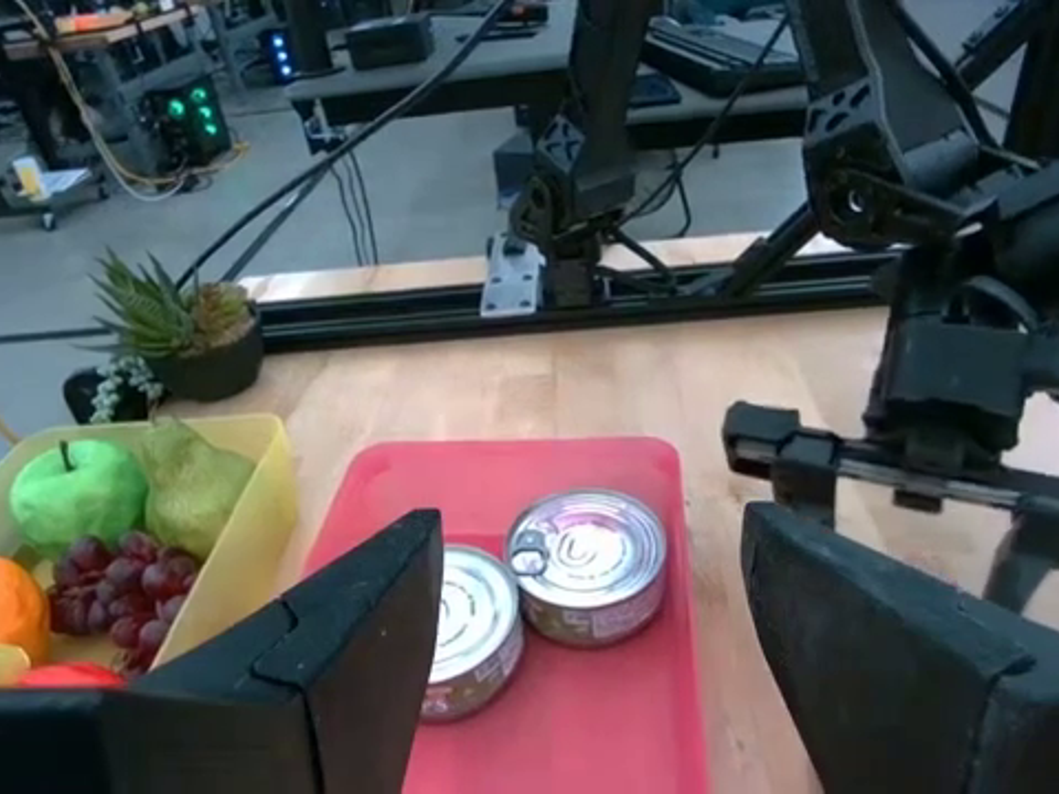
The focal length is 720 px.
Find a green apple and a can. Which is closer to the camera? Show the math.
Green apple: pixel (82, 486), depth ~ 42.1 cm
Can: pixel (587, 541), depth ~ 38.2 cm
Compare the depths: 38.2 < 42.1
Answer: can
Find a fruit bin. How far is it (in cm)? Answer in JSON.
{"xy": [234, 587], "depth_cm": 38.1}
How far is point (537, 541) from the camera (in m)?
0.385
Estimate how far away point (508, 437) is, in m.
0.521
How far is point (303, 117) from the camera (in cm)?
108.6
